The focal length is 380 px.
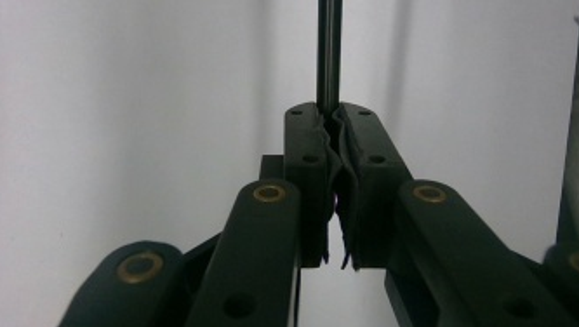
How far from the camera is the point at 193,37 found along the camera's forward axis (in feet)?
0.52

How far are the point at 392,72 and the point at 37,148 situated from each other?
155 millimetres

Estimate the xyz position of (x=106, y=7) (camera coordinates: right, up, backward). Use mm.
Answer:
(-78, 66, -160)

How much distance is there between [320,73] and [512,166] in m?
0.10

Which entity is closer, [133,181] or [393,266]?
[393,266]

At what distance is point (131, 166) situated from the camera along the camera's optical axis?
163 millimetres

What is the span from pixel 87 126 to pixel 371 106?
12.1 cm

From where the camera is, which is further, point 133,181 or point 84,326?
point 133,181

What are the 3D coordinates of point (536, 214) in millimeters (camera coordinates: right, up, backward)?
(106, -22, -159)

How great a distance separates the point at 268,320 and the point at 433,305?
0.04 metres

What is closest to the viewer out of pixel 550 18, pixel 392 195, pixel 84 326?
pixel 84 326

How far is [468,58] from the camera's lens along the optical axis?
0.514 feet

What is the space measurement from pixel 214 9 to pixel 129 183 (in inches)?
3.24

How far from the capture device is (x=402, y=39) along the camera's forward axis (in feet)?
0.52

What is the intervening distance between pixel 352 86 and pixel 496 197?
0.256 ft

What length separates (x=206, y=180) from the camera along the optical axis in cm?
16.2

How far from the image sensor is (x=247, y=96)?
0.16 meters

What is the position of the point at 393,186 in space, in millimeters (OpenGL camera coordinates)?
(23, -5, -84)

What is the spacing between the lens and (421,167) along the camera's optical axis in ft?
0.52

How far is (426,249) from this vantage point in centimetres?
6.4

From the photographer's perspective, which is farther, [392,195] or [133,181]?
[133,181]

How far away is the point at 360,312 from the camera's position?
0.531 ft

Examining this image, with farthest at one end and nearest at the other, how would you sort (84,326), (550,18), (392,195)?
(550,18) → (392,195) → (84,326)
